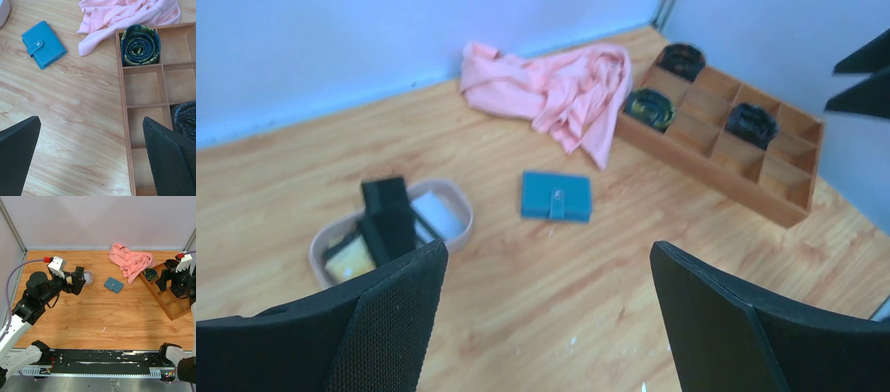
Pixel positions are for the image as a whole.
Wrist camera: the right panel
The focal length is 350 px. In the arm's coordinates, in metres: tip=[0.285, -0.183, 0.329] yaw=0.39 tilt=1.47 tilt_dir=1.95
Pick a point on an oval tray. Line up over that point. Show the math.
Oval tray: at (462, 217)
Where the gripper would land: (510, 366)
Gap right in the image ~ -0.082 m
Gap up in the image ~ 0.180 m
Image right, in the arm's axes = (cos(yaw), sin(yaw)) = (cos(0.39), sin(0.39)) = (0.925, 0.380)
Image up, in the arm's axes = (-sin(yaw), cos(yaw)) = (-0.380, 0.925)
Move = gap right * image right + gap up * image up = -0.082 * (0.925, 0.380) + 0.180 * (-0.380, 0.925) = (-0.144, 0.135) m
Goal = tip + move = (0.285, -0.183) + (-0.144, 0.135) = (0.141, -0.048) m
Distance to move = sqrt((-0.144)**2 + 0.135**2) = 0.197 m
Lined up already (within 0.02 m)? 0.197 >= 0.02, so no
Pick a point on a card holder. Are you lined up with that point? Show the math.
Card holder: at (556, 196)
Where the gripper would land: (510, 366)
Gap right in the image ~ 0.048 m
Gap up in the image ~ 0.230 m
Image right, in the arm's axes = (cos(yaw), sin(yaw)) = (cos(0.39), sin(0.39)) = (0.925, 0.380)
Image up, in the arm's axes = (-sin(yaw), cos(yaw)) = (-0.380, 0.925)
Move = gap right * image right + gap up * image up = 0.048 * (0.925, 0.380) + 0.230 * (-0.380, 0.925) = (-0.043, 0.231) m
Goal = tip + move = (0.285, -0.183) + (-0.043, 0.231) = (0.242, 0.048) m
Distance to move = sqrt((-0.043)**2 + 0.231**2) = 0.235 m
Lined up (within 0.02 m)? 0.235 >= 0.02, so no
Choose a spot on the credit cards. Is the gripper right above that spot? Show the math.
Credit cards: at (351, 260)
Where the gripper would land: (510, 366)
Gap right in the image ~ -0.201 m
Gap up in the image ~ 0.103 m
Image right, in the arm's axes = (cos(yaw), sin(yaw)) = (cos(0.39), sin(0.39)) = (0.925, 0.380)
Image up, in the arm's axes = (-sin(yaw), cos(yaw)) = (-0.380, 0.925)
Move = gap right * image right + gap up * image up = -0.201 * (0.925, 0.380) + 0.103 * (-0.380, 0.925) = (-0.225, 0.019) m
Goal = tip + move = (0.285, -0.183) + (-0.225, 0.019) = (0.060, -0.164) m
Distance to move = sqrt((-0.225)**2 + 0.019**2) = 0.226 m
Lined up (within 0.02 m)? 0.226 >= 0.02, so no
